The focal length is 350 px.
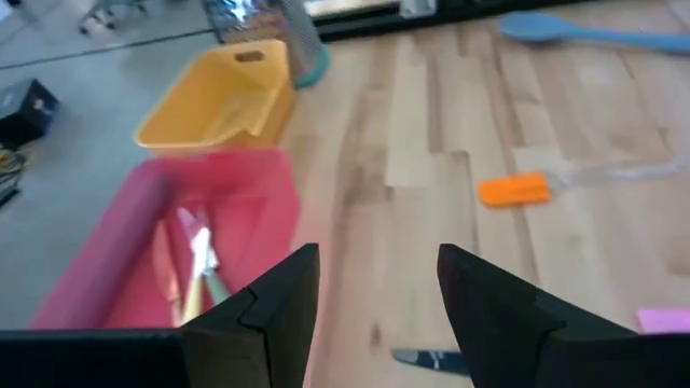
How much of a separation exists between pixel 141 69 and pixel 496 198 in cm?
332.3

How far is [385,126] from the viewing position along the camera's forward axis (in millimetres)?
429

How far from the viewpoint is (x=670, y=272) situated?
0.838 feet

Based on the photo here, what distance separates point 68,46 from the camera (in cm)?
353.3

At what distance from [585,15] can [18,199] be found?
285.2 centimetres

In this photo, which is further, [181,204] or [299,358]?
[181,204]

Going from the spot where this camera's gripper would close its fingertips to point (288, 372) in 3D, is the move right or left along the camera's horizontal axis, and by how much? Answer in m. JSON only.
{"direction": "left", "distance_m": 0.023}

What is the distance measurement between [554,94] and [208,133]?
44.8cm

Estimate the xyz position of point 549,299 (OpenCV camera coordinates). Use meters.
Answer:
(0.041, 0.020, 0.070)

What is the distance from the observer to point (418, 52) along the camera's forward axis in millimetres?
512

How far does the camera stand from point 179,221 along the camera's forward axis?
1.324 feet

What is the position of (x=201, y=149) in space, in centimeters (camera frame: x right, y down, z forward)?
(-15.2, -5.0, 36.1)

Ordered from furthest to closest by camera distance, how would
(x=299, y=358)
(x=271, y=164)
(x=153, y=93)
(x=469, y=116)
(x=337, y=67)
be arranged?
(x=153, y=93), (x=337, y=67), (x=469, y=116), (x=271, y=164), (x=299, y=358)

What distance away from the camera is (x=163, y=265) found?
1.197 ft

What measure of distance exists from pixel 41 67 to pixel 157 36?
1269 mm

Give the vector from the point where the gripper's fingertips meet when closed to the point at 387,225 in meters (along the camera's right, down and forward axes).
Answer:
(0.028, 0.008, 0.230)

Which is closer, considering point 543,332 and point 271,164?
point 543,332

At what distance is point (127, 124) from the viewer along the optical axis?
237.3cm

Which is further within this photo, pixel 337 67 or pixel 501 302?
pixel 337 67

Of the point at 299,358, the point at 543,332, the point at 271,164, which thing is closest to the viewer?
the point at 543,332

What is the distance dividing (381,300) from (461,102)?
0.26 m

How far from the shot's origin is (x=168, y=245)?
38.1 centimetres

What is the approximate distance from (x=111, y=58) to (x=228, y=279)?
3709 millimetres

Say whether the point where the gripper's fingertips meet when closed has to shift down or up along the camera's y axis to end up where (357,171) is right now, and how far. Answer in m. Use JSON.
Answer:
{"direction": "up", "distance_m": 0.048}

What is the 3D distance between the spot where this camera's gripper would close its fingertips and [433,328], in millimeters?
190

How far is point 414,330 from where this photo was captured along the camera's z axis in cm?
27.3

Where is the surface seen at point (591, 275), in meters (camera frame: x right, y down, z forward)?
(0.188, 0.060, 0.267)
